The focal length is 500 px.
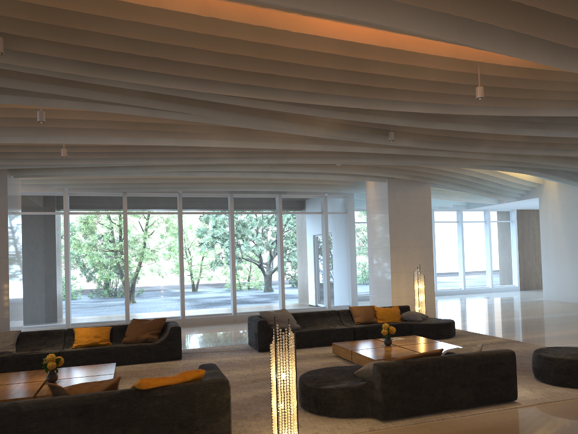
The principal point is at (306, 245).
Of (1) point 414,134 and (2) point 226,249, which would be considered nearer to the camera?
(1) point 414,134

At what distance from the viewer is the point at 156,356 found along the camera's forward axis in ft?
27.4

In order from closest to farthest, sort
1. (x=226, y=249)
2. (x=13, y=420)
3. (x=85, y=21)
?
(x=13, y=420), (x=85, y=21), (x=226, y=249)

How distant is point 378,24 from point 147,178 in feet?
30.6

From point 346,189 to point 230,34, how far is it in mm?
9517

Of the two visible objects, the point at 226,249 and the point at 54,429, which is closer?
the point at 54,429

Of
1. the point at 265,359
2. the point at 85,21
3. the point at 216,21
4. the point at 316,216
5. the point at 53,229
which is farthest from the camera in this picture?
the point at 316,216

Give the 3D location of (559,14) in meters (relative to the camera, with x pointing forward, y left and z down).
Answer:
(4.68, -2.37, -2.16)

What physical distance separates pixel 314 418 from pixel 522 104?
485 centimetres

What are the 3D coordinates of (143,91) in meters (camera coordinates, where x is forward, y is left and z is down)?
(5.82, 1.90, -1.80)

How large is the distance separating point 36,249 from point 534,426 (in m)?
11.7

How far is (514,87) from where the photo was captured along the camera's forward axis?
21.0ft

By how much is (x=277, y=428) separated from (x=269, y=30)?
12.4ft

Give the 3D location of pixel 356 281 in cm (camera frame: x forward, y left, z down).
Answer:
(1481, -148, 104)

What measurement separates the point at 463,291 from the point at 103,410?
18353 mm

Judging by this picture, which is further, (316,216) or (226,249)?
(316,216)

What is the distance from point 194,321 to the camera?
13245 mm

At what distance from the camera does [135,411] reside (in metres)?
4.20

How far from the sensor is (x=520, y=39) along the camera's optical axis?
15.7 feet

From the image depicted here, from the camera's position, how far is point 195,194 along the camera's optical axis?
13.5 metres

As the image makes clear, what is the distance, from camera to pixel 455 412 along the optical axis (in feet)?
17.1

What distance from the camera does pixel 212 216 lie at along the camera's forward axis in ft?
45.0

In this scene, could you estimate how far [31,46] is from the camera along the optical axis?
449 centimetres
